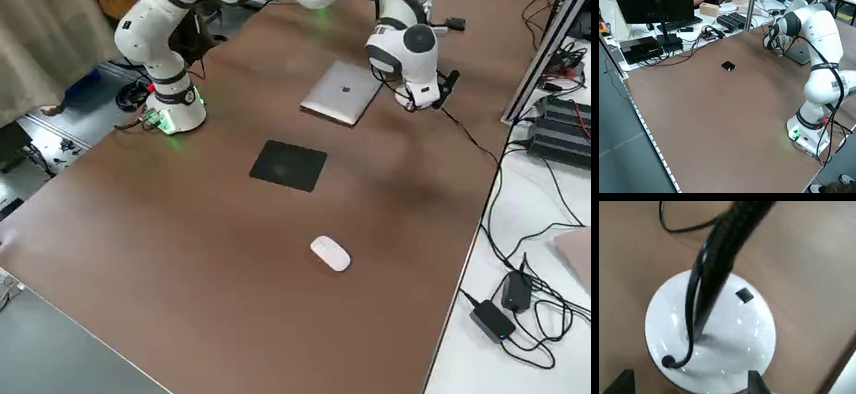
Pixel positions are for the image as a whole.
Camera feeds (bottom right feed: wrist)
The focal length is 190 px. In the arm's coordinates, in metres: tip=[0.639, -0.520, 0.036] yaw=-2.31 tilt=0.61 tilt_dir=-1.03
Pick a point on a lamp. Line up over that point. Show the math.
Lamp: pixel (692, 388)
Where the gripper would land: (688, 377)
Offset right in the picture ~ 0.004 m
Offset up in the picture ~ -0.010 m
Picture right, in the arm's axes = (cos(yaw), sin(yaw)) = (cos(-2.31), sin(-2.31)) = (-0.674, -0.739)
Picture up, in the arm's axes = (-sin(yaw), cos(yaw)) = (0.739, -0.674)
Move = offset right * picture right + offset up * picture up = 0.004 * (-0.674, -0.739) + (-0.010) * (0.739, -0.674) = (-0.010, 0.004) m
New position = tip + move = (0.639, -0.520) + (-0.010, 0.004) = (0.629, -0.516) m
Distance to move = sqrt((-0.010)**2 + 0.004**2) = 0.011 m
Already lined up (within 0.02 m)? 0.011 < 0.02, so yes
